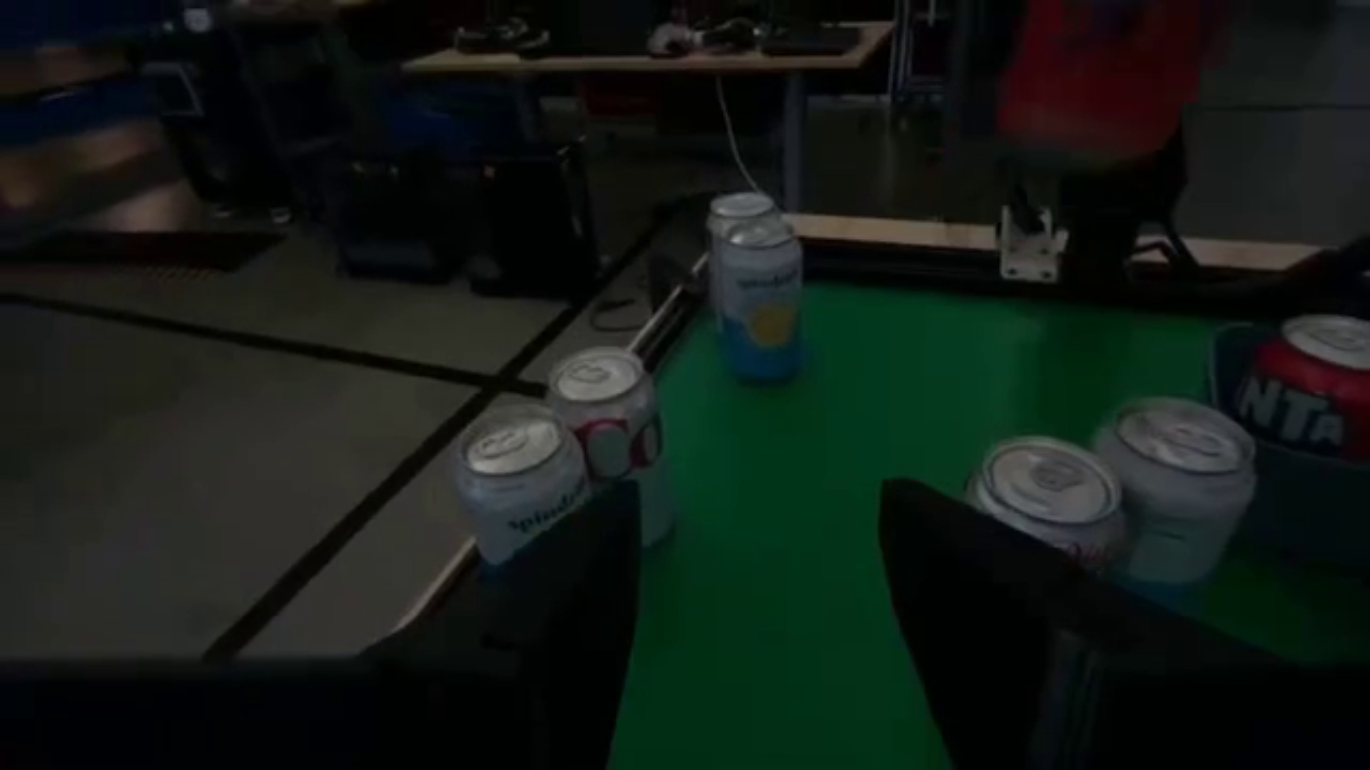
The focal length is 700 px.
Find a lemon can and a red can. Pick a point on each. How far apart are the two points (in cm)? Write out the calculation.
Lemon can: at (763, 255), depth ~ 52.6 cm
Red can: at (1306, 388), depth ~ 35.1 cm
Difference across the image ~ 27.9 cm
Depth difference = 52.6 - 35.1 = 17.5 cm
Straight-line distance = sqrt(difference across the image**2 + depth difference**2) = sqrt(27.9**2 + 17.5**2) = 32.9 cm
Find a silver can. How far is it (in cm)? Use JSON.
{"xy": [1043, 484], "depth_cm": 29.1}
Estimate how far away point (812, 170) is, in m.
3.414
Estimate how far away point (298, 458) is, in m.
1.986
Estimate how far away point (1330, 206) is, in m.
2.711
